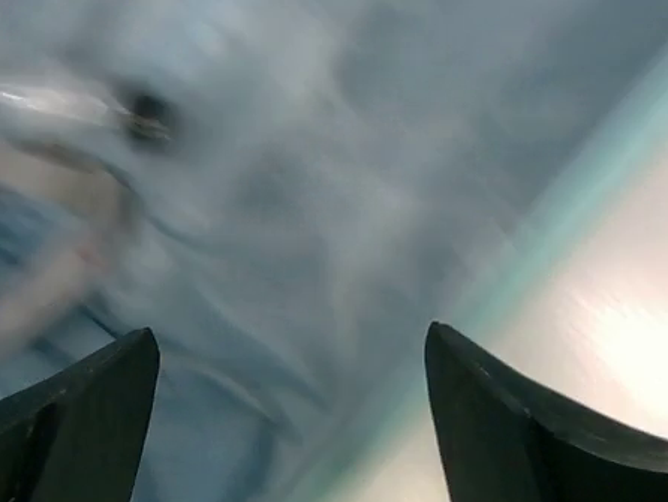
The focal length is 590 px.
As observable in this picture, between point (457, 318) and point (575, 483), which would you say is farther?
point (457, 318)

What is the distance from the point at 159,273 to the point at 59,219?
5.9 cm

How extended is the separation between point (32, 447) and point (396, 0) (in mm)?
266

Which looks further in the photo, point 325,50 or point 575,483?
point 325,50

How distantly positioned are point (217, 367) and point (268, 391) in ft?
0.095

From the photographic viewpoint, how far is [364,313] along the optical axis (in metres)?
0.289

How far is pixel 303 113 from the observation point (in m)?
0.301

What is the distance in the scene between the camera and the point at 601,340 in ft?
0.930

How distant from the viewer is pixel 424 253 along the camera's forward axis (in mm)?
285

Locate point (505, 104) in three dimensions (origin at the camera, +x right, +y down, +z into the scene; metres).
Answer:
(0.081, -0.069, 0.283)

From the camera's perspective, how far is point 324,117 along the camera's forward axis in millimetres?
299

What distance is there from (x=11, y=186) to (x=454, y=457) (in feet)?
0.897

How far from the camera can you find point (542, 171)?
0.283m

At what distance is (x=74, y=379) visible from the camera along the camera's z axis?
10.6cm

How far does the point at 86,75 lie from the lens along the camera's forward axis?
0.323 m

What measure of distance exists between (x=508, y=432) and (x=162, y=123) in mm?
269

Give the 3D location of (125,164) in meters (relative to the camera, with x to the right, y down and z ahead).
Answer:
(-0.112, -0.046, 0.313)

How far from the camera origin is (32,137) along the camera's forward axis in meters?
0.322

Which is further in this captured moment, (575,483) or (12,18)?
(12,18)

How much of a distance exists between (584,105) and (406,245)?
0.104 meters

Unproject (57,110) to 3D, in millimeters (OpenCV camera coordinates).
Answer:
(-153, -78, 322)
